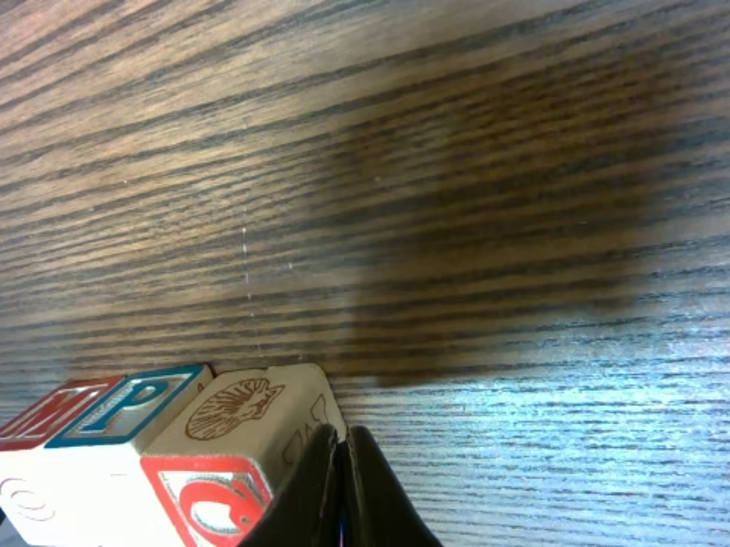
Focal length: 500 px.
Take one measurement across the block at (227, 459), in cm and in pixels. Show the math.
Actual size ≈ 4.2 cm
Opposite edges: (171, 517), (318, 367)
Size in the image = √((318 - 171)² + (517 - 367)²) = 210 px
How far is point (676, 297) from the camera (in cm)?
7.9
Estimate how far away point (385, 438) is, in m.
0.113
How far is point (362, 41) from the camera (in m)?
0.081
